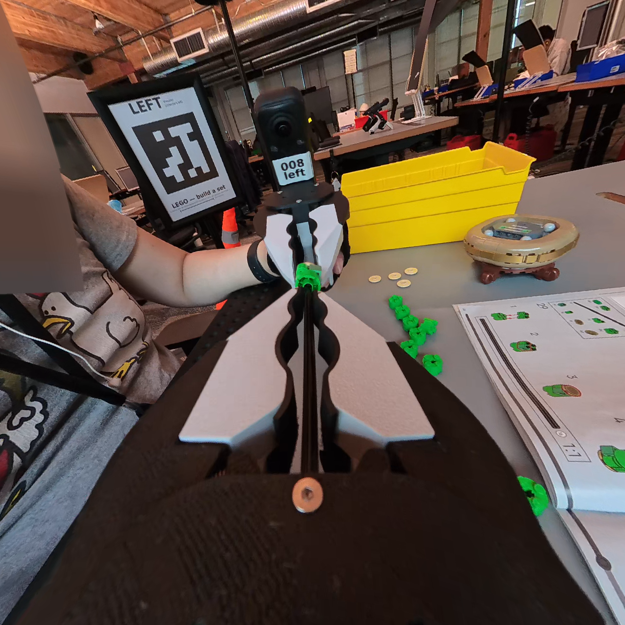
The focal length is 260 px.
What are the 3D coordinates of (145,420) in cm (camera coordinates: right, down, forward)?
(-4.3, 2.8, 6.8)

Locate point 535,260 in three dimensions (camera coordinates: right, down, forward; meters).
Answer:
(0.227, -0.053, 0.266)

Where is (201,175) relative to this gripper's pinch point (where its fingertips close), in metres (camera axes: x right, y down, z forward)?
(-0.304, -0.365, 0.570)

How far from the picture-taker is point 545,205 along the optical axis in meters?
0.447

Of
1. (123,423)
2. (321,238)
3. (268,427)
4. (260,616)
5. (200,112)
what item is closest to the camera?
(260,616)

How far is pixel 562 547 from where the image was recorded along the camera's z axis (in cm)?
13.1

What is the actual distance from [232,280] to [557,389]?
0.375m

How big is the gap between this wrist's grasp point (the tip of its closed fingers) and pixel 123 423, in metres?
0.256

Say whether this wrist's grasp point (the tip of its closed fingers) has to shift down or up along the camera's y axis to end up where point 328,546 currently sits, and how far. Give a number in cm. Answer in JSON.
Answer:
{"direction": "down", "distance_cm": 5.2}

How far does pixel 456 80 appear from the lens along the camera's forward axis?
4775 mm

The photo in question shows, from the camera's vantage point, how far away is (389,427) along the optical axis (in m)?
0.066

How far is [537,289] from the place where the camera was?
285mm

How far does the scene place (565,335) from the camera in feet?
0.754

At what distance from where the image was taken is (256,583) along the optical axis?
1.58 inches

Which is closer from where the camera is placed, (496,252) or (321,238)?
(321,238)

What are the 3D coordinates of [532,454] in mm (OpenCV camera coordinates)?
(135, 87, 161)

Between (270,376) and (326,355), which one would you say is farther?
(326,355)

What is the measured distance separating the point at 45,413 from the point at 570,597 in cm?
33.5

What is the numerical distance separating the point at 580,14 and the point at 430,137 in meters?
6.584

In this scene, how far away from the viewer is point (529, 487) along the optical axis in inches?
5.71

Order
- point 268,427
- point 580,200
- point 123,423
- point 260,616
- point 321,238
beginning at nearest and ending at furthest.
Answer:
point 260,616, point 268,427, point 321,238, point 123,423, point 580,200

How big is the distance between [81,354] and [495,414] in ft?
1.243

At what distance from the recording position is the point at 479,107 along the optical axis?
350.3 cm

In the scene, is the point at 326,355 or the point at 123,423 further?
the point at 123,423

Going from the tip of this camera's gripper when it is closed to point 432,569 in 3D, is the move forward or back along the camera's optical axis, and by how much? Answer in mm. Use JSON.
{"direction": "back", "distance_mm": 112}

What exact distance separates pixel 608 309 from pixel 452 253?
183mm
